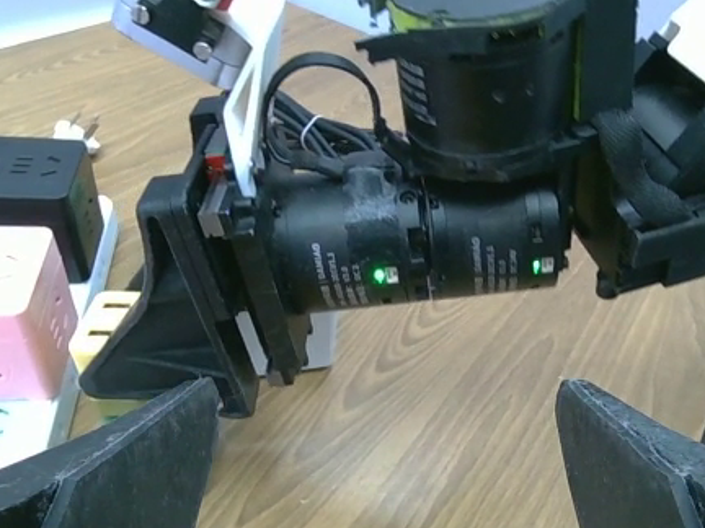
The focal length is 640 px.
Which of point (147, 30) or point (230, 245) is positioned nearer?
point (147, 30)

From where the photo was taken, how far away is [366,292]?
243mm

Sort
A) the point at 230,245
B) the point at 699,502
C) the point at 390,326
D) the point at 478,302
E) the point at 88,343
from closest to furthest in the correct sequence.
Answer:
1. the point at 699,502
2. the point at 230,245
3. the point at 88,343
4. the point at 390,326
5. the point at 478,302

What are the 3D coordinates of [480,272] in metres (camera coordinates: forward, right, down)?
(0.234, 0.048, 0.003)

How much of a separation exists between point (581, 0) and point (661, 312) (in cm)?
33.8

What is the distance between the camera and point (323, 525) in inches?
12.03

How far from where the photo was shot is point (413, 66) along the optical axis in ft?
0.628

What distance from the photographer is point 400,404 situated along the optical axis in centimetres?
36.8

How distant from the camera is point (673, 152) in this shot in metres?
0.216

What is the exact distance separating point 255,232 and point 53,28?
2.023ft

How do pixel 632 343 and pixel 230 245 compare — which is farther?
pixel 632 343

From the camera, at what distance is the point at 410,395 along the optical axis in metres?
0.374

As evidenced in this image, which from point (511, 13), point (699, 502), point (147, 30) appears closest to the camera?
point (699, 502)

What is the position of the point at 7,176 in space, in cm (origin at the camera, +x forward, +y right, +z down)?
(35.0, -17.7, -4.4)

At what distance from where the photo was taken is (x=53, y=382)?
31.4 cm

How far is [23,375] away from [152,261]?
0.408 ft

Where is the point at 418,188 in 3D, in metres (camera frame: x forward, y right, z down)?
(0.233, 0.024, -0.027)

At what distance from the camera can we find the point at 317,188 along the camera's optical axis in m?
0.243

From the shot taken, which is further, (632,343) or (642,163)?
(632,343)

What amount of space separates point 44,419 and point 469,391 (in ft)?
0.746

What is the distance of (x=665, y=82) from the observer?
23.3 centimetres

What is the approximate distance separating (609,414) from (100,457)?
0.086 metres

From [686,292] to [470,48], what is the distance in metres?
0.385
